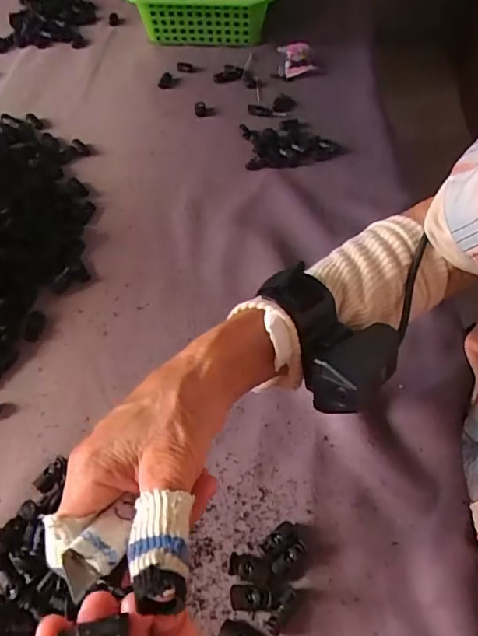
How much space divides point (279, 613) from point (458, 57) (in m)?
1.470

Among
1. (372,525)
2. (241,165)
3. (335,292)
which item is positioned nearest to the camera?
(335,292)

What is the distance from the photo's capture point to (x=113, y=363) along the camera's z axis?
415 millimetres

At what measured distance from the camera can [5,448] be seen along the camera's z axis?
371mm

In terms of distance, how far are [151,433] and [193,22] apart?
647 millimetres

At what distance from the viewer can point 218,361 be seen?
25.3 cm

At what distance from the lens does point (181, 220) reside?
0.502 metres

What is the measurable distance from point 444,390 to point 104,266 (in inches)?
13.00

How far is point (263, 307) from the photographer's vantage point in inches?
11.03

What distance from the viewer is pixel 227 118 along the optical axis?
24.15 inches

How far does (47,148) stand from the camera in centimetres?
55.7

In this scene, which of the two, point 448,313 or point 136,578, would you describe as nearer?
point 136,578

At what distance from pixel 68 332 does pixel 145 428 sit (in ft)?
0.777

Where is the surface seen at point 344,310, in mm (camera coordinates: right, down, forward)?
(67, -5, 307)

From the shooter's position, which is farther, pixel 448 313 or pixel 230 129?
pixel 230 129

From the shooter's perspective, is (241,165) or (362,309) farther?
(241,165)

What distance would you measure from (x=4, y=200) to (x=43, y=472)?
0.268 metres

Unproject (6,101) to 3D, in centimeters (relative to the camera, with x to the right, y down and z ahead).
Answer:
(-32.2, -30.0, 63.8)

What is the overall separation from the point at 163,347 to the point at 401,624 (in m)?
0.263

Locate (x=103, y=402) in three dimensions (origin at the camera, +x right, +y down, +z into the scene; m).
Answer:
(-0.113, 0.070, 0.397)

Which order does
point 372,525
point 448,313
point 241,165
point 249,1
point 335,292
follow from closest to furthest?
point 335,292 < point 372,525 < point 448,313 < point 241,165 < point 249,1

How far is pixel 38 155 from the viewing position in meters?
0.541

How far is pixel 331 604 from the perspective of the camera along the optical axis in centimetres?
31.4
